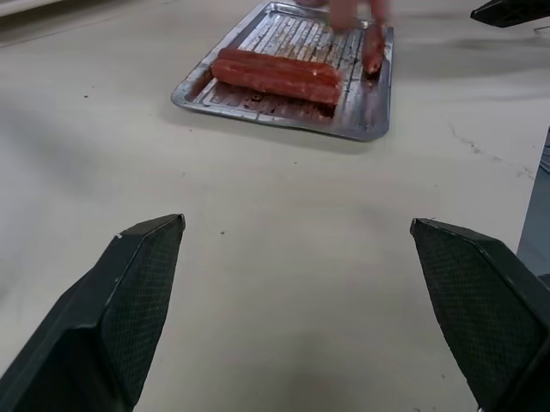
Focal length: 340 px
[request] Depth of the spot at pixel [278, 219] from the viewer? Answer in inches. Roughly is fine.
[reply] Roughly 7 in
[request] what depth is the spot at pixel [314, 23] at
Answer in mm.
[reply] Roughly 342 mm
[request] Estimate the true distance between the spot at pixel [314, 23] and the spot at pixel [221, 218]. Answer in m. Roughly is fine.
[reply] Roughly 0.27 m
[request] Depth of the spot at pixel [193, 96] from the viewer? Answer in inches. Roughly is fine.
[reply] Roughly 9 in
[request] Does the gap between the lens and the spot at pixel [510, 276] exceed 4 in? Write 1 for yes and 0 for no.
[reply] 0
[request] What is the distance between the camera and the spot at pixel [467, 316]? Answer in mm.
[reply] Roughly 74 mm
